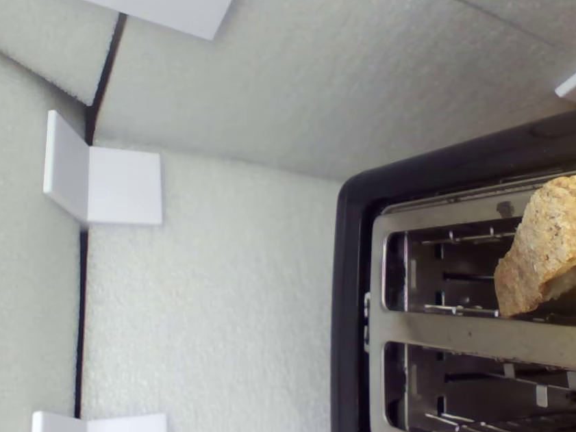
> Find the distance between the point at (464, 414) and the camera.
Options: 37.5 cm | 81.9 cm | 178.7 cm
37.5 cm
> Is the point at (382, 118) further back in the scene than the point at (499, 401)?
Options: Yes | No
Yes
> Need depth of the point at (261, 198) from the camera.
Options: 38.5 cm | 19.0 cm | 54.9 cm | 27.0 cm
54.9 cm
